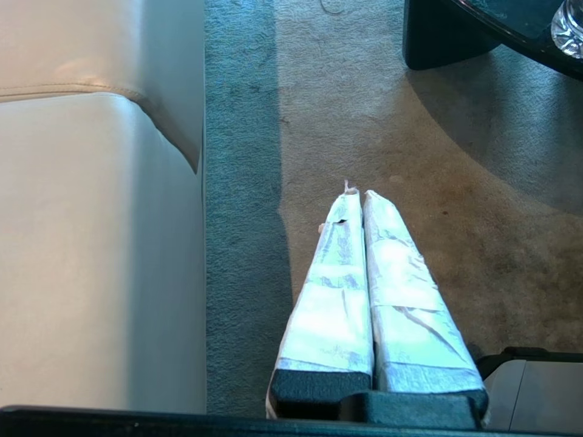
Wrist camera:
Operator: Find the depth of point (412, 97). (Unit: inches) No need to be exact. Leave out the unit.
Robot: 33
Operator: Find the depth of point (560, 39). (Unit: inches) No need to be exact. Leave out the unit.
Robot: 14
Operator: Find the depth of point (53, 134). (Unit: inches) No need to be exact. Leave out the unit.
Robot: 16
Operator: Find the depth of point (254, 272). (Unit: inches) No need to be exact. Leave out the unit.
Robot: 30
